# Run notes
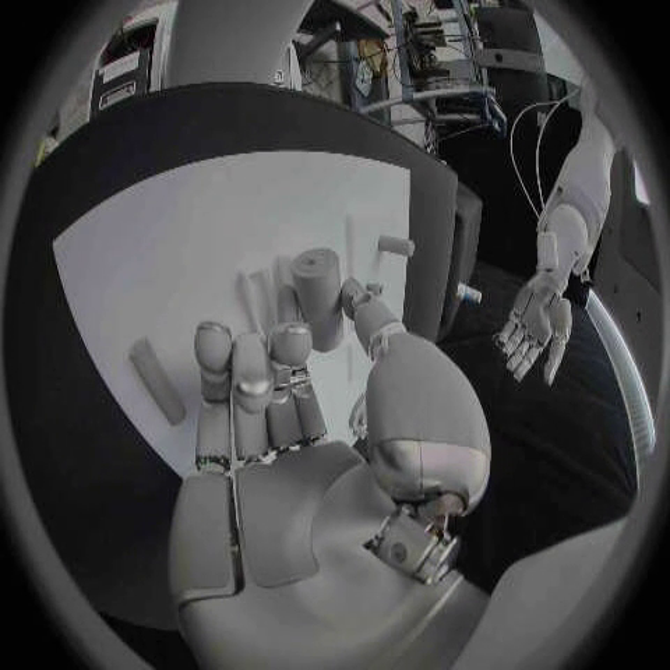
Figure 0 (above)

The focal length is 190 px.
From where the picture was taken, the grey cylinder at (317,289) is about 12 cm away.
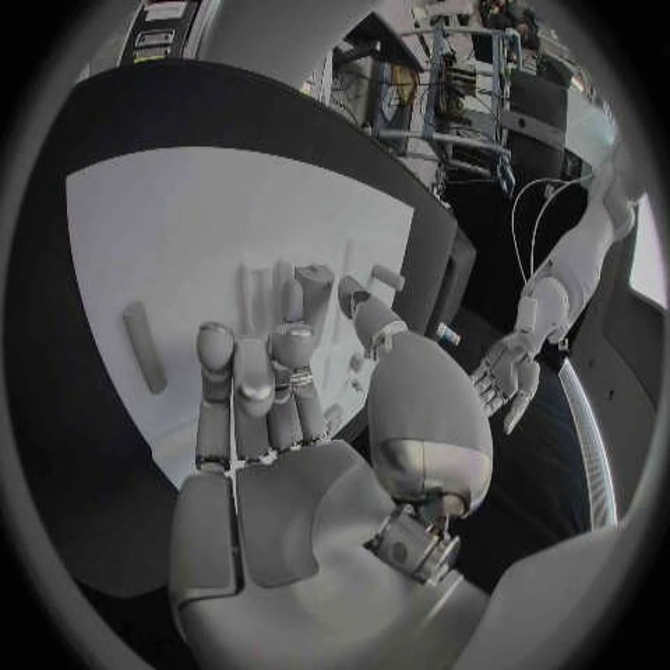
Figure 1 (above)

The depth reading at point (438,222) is 39 cm.
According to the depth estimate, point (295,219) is 14 cm from the camera.
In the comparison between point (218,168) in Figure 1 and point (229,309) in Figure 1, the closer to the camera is point (218,168) in Figure 1.
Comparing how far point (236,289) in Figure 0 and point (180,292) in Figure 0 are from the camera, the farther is point (236,289) in Figure 0.
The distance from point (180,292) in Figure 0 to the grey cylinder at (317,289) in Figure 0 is 9 cm.
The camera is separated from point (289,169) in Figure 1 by 12 cm.
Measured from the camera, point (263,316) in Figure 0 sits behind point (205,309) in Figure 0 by 3 cm.
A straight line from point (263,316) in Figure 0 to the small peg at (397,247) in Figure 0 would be 16 cm long.
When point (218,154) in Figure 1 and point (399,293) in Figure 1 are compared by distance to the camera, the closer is point (218,154) in Figure 1.
